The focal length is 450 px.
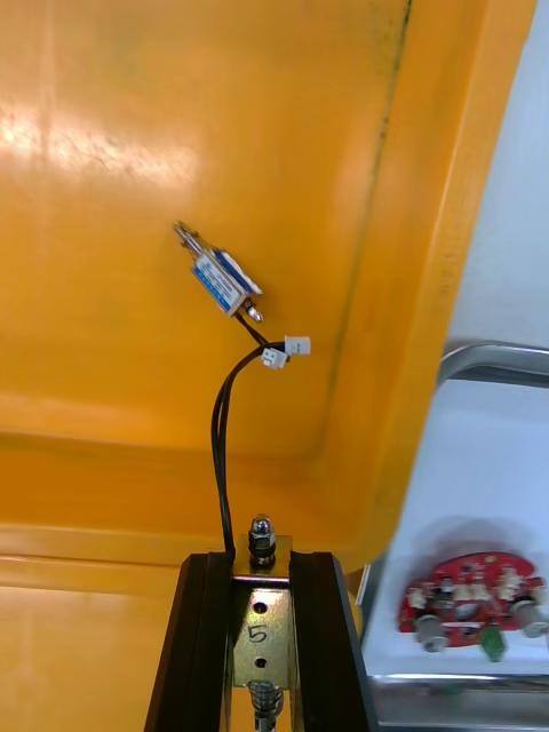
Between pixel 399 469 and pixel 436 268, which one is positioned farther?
pixel 399 469

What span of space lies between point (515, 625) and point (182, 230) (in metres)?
0.318

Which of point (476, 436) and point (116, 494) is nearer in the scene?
point (116, 494)

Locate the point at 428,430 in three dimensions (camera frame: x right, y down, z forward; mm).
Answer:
(93, 43, 254)

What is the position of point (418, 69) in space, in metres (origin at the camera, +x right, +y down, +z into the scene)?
(0.065, -0.121, 0.188)

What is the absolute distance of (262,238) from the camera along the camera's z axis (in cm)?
21.9

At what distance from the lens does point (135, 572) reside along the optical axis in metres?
0.188

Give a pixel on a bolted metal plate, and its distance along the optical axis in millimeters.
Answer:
(261, 623), 95 millimeters

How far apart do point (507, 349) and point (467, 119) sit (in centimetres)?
11.2

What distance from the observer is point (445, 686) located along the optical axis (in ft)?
0.993

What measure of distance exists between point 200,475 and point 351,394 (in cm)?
8.6

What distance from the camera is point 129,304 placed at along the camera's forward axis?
0.221 metres

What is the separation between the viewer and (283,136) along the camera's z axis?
20.7 centimetres

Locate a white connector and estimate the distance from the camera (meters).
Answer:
[297,345], 0.227 meters

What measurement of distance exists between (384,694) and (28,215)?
1.171 feet

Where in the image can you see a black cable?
(224, 458)

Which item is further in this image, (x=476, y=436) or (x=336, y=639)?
(x=476, y=436)

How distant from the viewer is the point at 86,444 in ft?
0.774

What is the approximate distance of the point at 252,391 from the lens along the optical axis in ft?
0.786

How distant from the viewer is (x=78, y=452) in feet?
0.750
